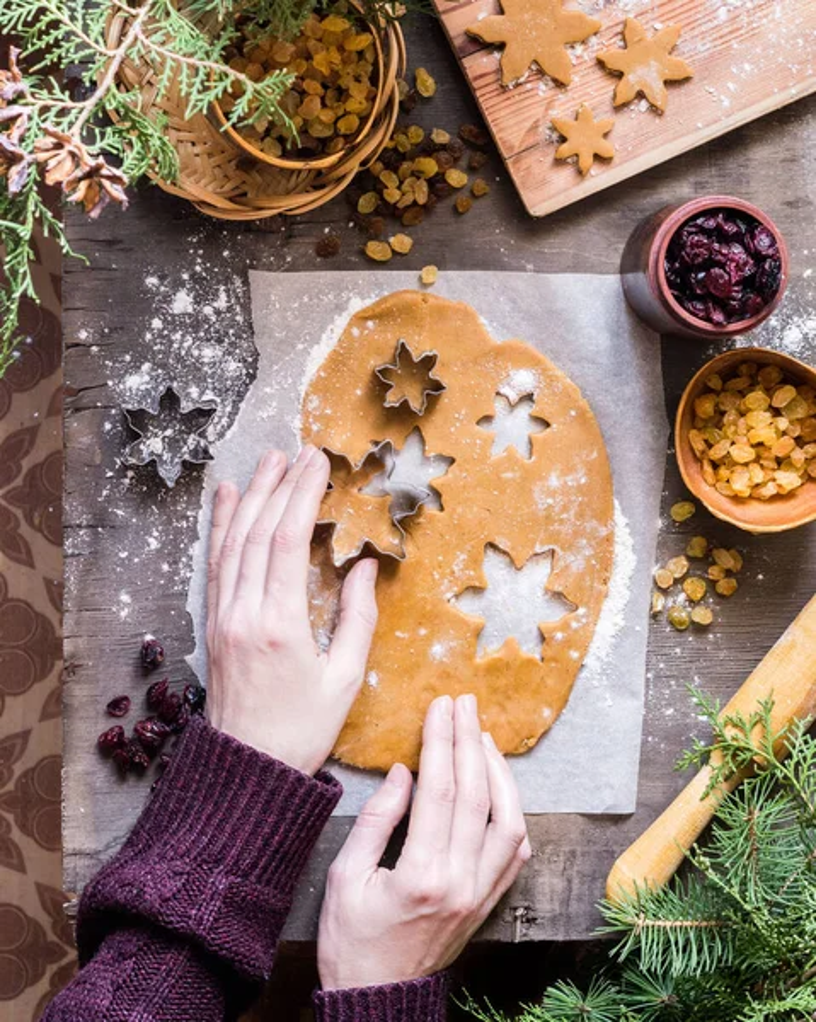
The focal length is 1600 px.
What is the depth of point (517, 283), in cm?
93.8
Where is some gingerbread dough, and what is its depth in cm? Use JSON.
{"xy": [465, 527], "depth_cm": 93.5}
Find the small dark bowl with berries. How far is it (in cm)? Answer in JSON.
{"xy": [706, 268], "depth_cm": 87.4}
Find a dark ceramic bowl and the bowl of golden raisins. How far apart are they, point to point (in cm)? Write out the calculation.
Dark ceramic bowl: at (655, 271), depth ≈ 87.7 cm
Bowl of golden raisins: at (321, 92), depth ≈ 87.3 cm
Gap in the image plane ≈ 20.7 cm
Depth gap = 87.7 - 87.3 = 0.4 cm
Straight-line distance = sqrt(gap in the image plane^2 + depth gap^2) = sqrt(20.7^2 + 0.4^2) = 20.7 cm
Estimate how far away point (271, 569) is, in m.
0.902
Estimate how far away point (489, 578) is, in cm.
94.1
